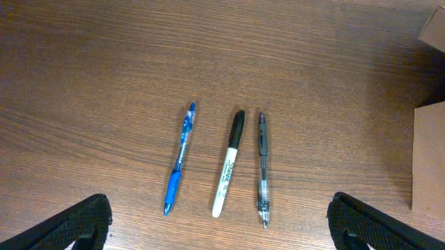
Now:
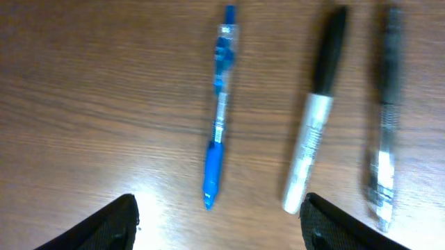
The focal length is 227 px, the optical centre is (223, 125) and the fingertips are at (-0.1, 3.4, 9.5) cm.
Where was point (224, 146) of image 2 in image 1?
[181, 174]
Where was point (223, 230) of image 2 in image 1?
[172, 235]
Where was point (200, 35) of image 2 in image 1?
[176, 114]
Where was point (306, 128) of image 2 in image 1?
[225, 165]
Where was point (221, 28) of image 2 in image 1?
[187, 112]
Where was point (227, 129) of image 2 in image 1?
[183, 164]
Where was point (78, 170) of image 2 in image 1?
[77, 187]
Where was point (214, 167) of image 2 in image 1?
[173, 185]
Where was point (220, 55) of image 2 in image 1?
[185, 124]
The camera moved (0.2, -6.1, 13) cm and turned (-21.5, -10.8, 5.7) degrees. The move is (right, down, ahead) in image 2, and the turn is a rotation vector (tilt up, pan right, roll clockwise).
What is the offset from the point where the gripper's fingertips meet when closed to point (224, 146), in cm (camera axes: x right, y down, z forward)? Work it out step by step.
In image 1: (181, 174)
Lens distortion: small
Without the rotation = (181, 174) rotated by (21.5, 10.8, -5.7) degrees = (226, 89)
Parallax in y = 89 - 146 = -57 px
Pixels from centre = 89 - 125 = -36 px
Depth = (focal length * move down - pixels from centre * move ahead) / parallax = (227 * (-6.1) - (-36) * 13) / (-57) = (-1384.7 - (-468)) / (-57) = -916.7 / (-57) = 16.1 cm
Right of the camera = (x - centre x) * depth / focal length = (224 - 223) * 16.1 / 227 = 0.1 cm
Down from the camera = (y - centre y) * depth / focal length = (146 - 125) * 16.1 / 227 = 1.5 cm
Offset = (right, down, depth) - fingertips = (0.1, 1.5, 16.1) - (-0.1, 3.4, 9.5) = (0.2, -1.9, 6.6) cm
Is that point where the fingertips would close? no
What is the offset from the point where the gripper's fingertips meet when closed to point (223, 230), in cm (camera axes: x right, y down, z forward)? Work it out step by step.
In image 1: (172, 235)
Lens distortion: small
Without the rotation = (172, 235) rotated by (21.5, 10.8, -5.7) degrees = (225, 143)
Parallax in y = 143 - 230 = -87 px
Pixels from centre = 143 - 125 = 18 px
Depth = (focal length * move down - pixels from centre * move ahead) / parallax = (227 * (-6.1) - 18 * 13) / (-87) = (-1384.7 - 234) / (-87) = -1618.7 / (-87) = 18.6 cm
Right of the camera = (x - centre x) * depth / focal length = (223 - 223) * 18.6 / 227 = 0.0 cm
Down from the camera = (y - centre y) * depth / focal length = (230 - 125) * 18.6 / 227 = 8.6 cm
Offset = (right, down, depth) - fingertips = (0.0, 8.6, 18.6) - (-0.1, 3.4, 9.5) = (0.1, 5.2, 9.1) cm
Is that point where the fingertips would close? no
